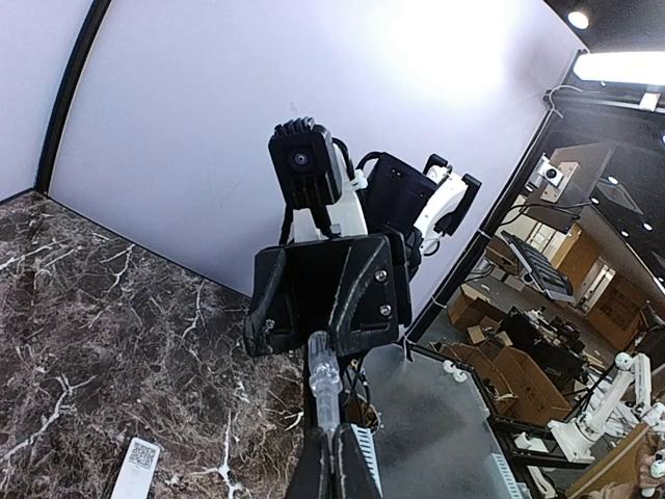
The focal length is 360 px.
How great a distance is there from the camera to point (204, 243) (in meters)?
0.779

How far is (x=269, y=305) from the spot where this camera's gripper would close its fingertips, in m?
0.104

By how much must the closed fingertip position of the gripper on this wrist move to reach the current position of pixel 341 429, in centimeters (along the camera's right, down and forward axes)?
(0.2, -0.6, -0.5)

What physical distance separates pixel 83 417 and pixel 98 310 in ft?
0.662

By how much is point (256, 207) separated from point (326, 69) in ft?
1.062

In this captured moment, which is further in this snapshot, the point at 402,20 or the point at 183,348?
the point at 402,20

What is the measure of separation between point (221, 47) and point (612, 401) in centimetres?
127.7

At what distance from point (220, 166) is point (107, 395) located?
1.645 ft

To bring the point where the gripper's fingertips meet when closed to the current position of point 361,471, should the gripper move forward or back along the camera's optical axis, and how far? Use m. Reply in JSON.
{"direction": "back", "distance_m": 0.025}

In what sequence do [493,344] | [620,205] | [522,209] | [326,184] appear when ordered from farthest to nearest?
[620,205] > [493,344] > [522,209] > [326,184]

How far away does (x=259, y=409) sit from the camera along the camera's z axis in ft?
1.629

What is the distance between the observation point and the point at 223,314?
2.145ft

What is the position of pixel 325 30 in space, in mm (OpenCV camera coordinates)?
(4, -433, 612)

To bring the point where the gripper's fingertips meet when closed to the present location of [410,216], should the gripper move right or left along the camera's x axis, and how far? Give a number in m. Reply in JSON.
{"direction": "right", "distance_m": 0.070}

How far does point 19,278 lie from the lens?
421mm

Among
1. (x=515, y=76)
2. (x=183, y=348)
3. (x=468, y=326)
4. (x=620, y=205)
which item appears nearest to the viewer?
(x=183, y=348)

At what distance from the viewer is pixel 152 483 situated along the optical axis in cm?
30.6

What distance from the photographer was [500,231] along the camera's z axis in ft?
2.521

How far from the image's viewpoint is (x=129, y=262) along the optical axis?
0.626 meters

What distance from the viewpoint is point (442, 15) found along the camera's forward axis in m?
0.597

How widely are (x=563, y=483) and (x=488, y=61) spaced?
260.4cm

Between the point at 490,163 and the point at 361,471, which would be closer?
the point at 361,471

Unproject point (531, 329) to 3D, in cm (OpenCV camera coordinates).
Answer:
(207.9, 78.1, 310.2)

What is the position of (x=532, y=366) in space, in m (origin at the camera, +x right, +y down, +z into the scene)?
(1.369, 0.757, 1.982)

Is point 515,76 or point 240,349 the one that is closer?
point 240,349

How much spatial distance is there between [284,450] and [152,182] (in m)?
0.605

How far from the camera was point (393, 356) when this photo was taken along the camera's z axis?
829 millimetres
